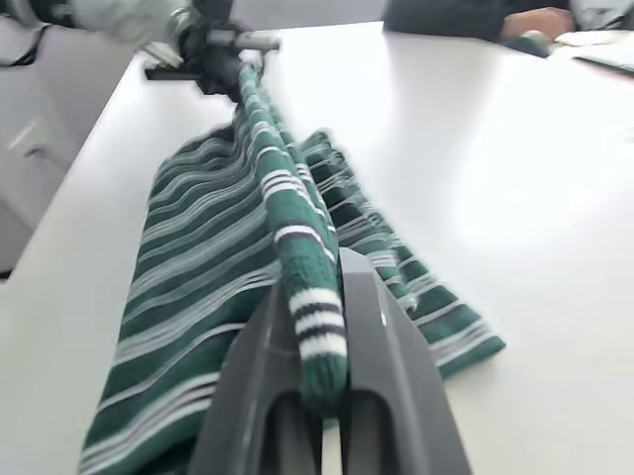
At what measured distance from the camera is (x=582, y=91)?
0.413 metres

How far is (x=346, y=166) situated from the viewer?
0.288 metres

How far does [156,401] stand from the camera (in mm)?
142

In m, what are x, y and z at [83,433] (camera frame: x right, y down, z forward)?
(-0.120, 0.093, 0.151)

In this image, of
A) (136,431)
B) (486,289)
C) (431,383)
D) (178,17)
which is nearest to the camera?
(431,383)

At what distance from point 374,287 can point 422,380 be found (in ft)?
0.071

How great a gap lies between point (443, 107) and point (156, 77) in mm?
336

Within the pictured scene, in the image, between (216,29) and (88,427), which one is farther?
(216,29)

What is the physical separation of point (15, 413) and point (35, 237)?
0.532 feet

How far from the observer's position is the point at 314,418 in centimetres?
6.2

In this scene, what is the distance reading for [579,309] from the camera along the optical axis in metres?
0.173

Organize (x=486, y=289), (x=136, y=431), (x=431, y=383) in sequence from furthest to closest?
(x=486, y=289) → (x=136, y=431) → (x=431, y=383)

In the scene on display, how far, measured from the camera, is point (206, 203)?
241mm

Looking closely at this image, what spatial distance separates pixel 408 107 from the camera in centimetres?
39.7

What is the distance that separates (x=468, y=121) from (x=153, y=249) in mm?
363

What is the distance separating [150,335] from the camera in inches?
6.61

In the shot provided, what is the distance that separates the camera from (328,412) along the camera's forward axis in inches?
2.41

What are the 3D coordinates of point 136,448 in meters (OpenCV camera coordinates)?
(-0.080, 0.086, 0.129)

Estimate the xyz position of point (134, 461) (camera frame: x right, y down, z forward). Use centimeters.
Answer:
(-7.9, 9.0, 12.7)

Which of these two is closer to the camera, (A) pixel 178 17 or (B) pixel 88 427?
(B) pixel 88 427

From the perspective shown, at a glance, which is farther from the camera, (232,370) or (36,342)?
(36,342)
